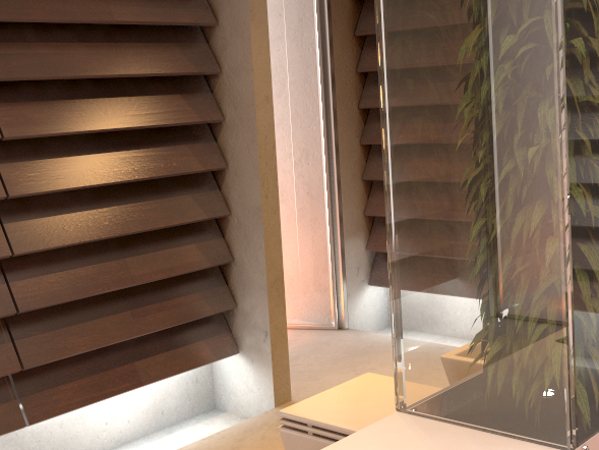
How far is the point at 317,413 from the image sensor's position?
2.15 metres

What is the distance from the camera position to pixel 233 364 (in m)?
3.74

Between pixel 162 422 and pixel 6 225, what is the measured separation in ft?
3.73

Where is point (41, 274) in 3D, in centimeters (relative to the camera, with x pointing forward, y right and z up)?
(304, -87, -17)

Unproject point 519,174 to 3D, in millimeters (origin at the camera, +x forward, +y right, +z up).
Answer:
(1499, 362, 84)

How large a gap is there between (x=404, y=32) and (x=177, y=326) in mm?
2189

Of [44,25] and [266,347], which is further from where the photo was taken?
[266,347]

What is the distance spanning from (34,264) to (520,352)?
6.44 feet

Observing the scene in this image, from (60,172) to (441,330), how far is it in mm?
1799

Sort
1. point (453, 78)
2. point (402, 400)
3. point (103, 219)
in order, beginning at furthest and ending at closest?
point (103, 219) → point (402, 400) → point (453, 78)

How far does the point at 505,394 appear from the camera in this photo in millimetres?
1579

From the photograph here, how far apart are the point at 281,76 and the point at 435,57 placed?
312 centimetres

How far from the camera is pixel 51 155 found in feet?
10.0

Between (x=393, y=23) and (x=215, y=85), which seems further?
(x=215, y=85)

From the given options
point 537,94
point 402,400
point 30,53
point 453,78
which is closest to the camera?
point 537,94

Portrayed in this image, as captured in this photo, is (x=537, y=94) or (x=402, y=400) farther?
(x=402, y=400)

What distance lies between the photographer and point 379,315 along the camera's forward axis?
4.96m

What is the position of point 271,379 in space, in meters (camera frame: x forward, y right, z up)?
(3.61, -0.11, -0.61)

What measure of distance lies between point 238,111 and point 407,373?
1.99 m

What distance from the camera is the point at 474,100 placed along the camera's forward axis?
1532mm

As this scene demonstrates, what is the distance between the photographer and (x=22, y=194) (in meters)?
2.91

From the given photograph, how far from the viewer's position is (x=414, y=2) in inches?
62.3

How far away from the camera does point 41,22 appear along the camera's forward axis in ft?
9.98
